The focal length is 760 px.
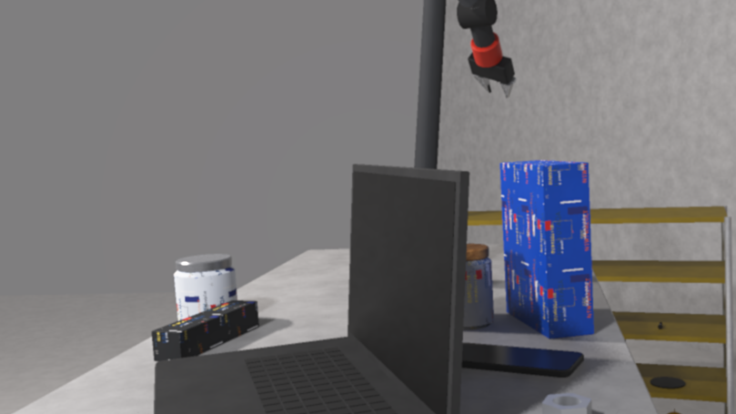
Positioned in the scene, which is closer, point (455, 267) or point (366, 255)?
point (455, 267)

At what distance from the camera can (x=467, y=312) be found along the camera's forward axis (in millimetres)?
1005

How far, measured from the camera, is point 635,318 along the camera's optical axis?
224.5 centimetres

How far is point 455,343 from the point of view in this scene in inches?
24.52

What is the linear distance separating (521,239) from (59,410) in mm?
592

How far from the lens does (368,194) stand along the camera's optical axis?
2.889 ft

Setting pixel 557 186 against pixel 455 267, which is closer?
pixel 455 267

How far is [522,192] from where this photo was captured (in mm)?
996

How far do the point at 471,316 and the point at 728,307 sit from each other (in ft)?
4.101

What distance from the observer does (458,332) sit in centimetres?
62.3

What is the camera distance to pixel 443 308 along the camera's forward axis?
0.644 metres

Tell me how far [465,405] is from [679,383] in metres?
1.609

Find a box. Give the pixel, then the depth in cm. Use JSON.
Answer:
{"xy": [548, 246], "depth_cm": 93.3}

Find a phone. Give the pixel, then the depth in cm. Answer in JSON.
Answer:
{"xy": [520, 359], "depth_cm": 83.9}

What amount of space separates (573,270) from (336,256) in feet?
2.811

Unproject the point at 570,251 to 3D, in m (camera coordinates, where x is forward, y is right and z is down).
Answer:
(0.938, 0.249, 0.055)

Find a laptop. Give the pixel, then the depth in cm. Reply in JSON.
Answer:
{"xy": [380, 352], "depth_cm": 82.5}

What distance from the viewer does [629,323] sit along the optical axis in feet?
7.180

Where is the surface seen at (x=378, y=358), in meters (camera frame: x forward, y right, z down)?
(0.831, 0.012, 0.165)

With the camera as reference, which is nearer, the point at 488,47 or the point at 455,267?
the point at 455,267
